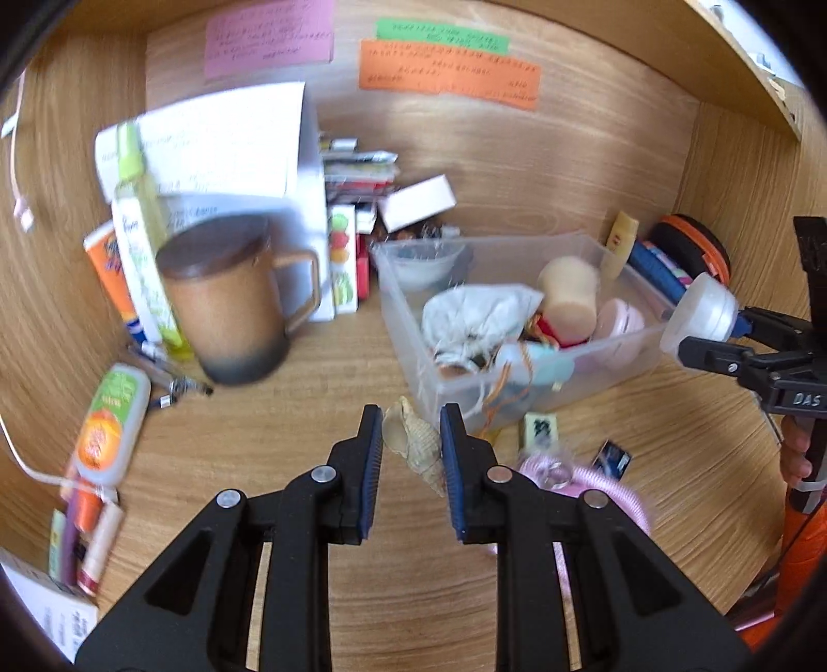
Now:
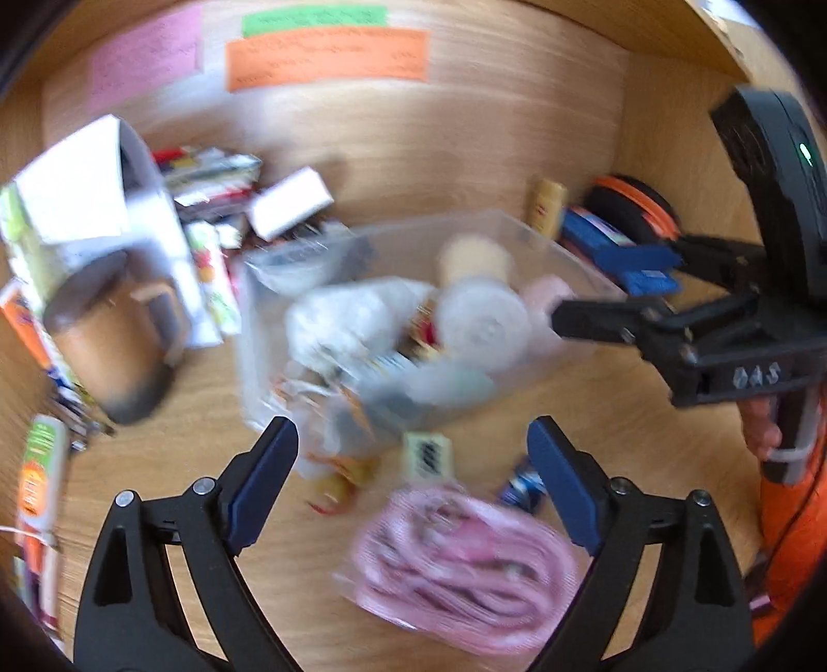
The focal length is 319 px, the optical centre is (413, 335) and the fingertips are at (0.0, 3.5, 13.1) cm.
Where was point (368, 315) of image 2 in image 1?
[506, 311]
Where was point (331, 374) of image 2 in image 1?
[475, 356]
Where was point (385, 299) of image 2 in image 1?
[519, 300]
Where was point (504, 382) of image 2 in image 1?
[591, 381]
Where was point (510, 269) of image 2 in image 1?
[598, 289]
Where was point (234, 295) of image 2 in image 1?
[357, 278]
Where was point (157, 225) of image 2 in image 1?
[303, 198]
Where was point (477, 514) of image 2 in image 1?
[587, 480]
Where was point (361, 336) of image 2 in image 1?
[501, 328]
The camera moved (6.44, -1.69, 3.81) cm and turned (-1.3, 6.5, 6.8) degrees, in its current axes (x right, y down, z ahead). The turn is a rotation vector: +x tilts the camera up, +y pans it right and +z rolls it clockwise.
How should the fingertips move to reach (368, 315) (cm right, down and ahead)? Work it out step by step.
Match in image 1: (506, 311)
Lens distortion: small
Without the rotation = (506, 311) rotated by (1.3, -6.5, -6.8) degrees = (464, 296)
Shift in x = 464 - 368 = 96 px
Pixels from centre = 464 - 413 = 51 px
Depth = (focal length * move right - pixels from centre * move ahead) / shift = (319 * 6.44 - 51 * 3.81) / 96 = (2054.36 - 194.31) / 96 = 1860.05 / 96 = 19.4 cm
Right of the camera = (x - centre x) * depth / focal length = (368 - 413) * 19.4 / 319 = -2.7 cm
Down from the camera = (y - centre y) * depth / focal length = (315 - 335) * 19.4 / 319 = -1.2 cm
From the fingertips = (right, down, depth) - fingertips = (-2.7, -1.2, 19.4) - (0.0, 3.5, 13.1) = (-2.7, -4.7, 6.3) cm
Between the fingers? no
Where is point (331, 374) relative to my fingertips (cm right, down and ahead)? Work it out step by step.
Match in image 1: (475, 356)
Lens distortion: small
Without the rotation = (475, 356) rotated by (1.3, -6.5, -6.8) degrees = (440, 343)
Shift in x = 440 - 331 = 109 px
Pixels from centre = 440 - 413 = 27 px
Depth = (focal length * move right - pixels from centre * move ahead) / shift = (319 * 6.44 - 27 * 3.81) / 109 = (2054.36 - 102.87) / 109 = 1951.49 / 109 = 17.9 cm
Right of the camera = (x - centre x) * depth / focal length = (331 - 413) * 17.9 / 319 = -4.6 cm
Down from the camera = (y - centre y) * depth / focal length = (374 - 335) * 17.9 / 319 = 2.2 cm
From the fingertips = (right, down, depth) - fingertips = (-4.6, 2.2, 17.9) - (0.0, 3.5, 13.1) = (-4.6, -1.3, 4.8) cm
Between the fingers? no
